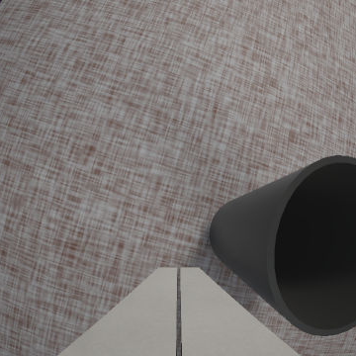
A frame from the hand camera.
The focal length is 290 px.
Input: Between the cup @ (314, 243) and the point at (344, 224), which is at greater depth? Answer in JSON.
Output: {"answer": "cup @ (314, 243)"}
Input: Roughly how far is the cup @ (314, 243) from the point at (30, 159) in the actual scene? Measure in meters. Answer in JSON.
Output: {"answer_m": 0.201}
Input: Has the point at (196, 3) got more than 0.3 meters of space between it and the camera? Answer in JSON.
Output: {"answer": false}
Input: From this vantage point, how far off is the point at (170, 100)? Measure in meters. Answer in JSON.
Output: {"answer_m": 0.216}
